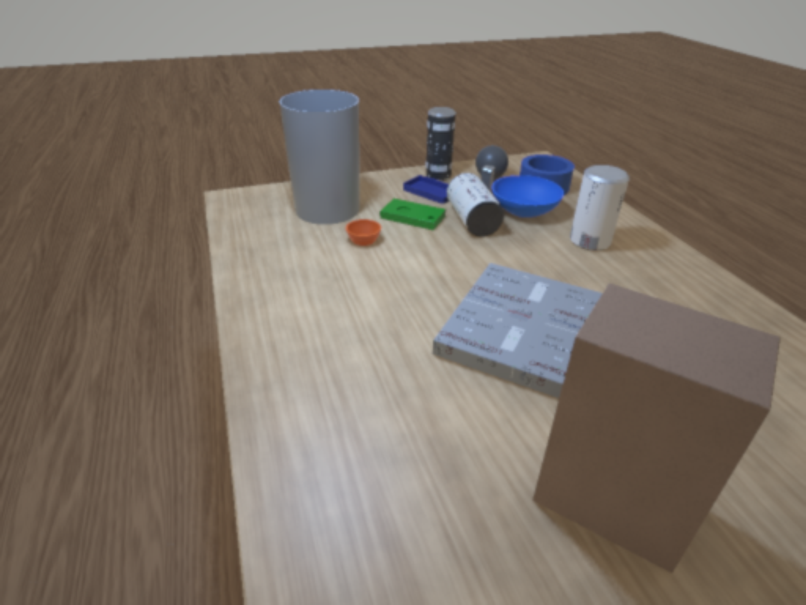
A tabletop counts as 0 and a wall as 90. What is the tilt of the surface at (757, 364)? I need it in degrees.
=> 0
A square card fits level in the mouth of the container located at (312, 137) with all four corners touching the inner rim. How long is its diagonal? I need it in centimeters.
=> 12.2
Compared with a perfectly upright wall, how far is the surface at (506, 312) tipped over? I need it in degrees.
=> 90
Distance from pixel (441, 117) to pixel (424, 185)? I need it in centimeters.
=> 13.2
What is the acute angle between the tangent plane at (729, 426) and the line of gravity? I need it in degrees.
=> 0
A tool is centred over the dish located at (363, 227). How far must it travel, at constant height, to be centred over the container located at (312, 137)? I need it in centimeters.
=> 13.2
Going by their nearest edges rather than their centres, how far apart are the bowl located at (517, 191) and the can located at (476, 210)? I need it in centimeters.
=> 1.0
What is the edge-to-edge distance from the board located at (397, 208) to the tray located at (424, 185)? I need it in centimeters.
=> 4.4
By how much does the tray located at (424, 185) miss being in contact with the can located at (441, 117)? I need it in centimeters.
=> 1.6
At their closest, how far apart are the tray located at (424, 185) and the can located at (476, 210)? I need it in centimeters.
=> 1.6
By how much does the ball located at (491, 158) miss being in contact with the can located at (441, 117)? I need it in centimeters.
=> 4.7
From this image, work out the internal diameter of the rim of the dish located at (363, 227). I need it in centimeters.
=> 5.2
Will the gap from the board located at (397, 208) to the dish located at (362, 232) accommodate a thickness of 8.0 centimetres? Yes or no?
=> No
